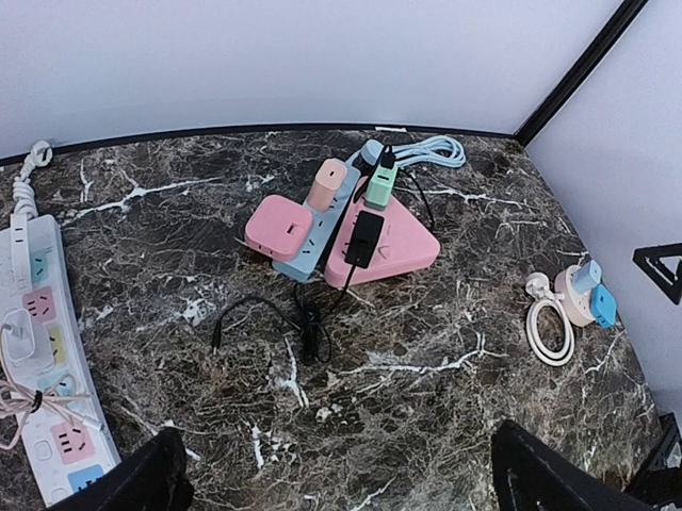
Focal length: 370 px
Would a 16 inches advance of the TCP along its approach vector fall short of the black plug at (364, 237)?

no

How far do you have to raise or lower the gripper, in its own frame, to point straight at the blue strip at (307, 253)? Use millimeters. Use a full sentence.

The gripper's vertical error to the blue strip at (307, 253), expressed in its own frame, is 64 millimeters down.

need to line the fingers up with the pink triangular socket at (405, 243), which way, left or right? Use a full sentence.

The side of the gripper that the pink triangular socket at (405, 243) is on is the right.

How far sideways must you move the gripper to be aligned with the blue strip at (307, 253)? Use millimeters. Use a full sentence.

The lateral shift required before the jaws line up with the blue strip at (307, 253) is 29 millimeters to the left.

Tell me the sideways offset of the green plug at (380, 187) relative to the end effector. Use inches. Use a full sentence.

The left/right displacement of the green plug at (380, 187) relative to the tool tip is 1.9 inches to the right.

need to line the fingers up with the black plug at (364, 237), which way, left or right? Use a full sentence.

In this image, the black plug at (364, 237) sits on the gripper's right.

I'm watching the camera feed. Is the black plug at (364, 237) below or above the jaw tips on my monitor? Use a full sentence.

In the picture, the black plug at (364, 237) is above the jaw tips.

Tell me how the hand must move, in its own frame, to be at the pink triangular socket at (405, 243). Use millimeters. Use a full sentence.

The TCP reaches the pink triangular socket at (405, 243) after a tool-frame translation of 78 millimeters to the right, 63 millimeters down and 314 millimeters forward.

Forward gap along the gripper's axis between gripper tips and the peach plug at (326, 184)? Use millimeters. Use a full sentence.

The gripper's remaining advance to be level with the peach plug at (326, 184) is 314 millimeters.

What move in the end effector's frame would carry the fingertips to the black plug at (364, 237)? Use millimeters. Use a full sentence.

The hand-frame displacement from the fingertips to the black plug at (364, 237) is 27 millimeters to the right, 35 millimeters down and 257 millimeters forward.

